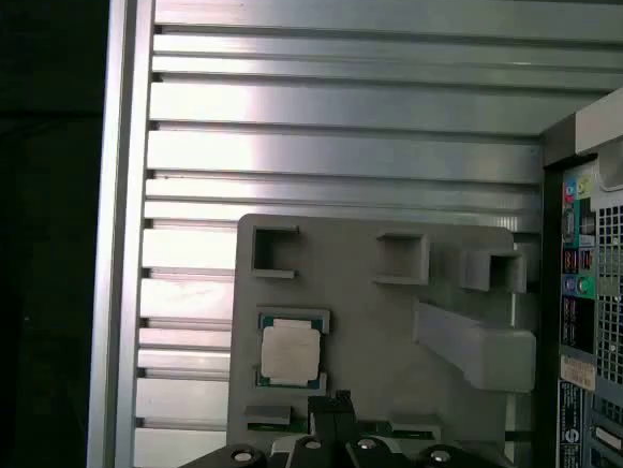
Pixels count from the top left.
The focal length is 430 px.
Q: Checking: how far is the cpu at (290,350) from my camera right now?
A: The distance from the camera to the cpu at (290,350) is 0.314 meters.
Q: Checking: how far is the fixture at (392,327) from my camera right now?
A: The distance from the camera to the fixture at (392,327) is 0.331 meters.
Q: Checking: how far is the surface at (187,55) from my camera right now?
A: The distance from the camera to the surface at (187,55) is 0.351 meters.
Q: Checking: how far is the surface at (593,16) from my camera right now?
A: The distance from the camera to the surface at (593,16) is 0.355 meters.
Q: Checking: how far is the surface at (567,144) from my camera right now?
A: The distance from the camera to the surface at (567,144) is 0.301 meters.
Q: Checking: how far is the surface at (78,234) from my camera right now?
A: The distance from the camera to the surface at (78,234) is 1.171 meters.
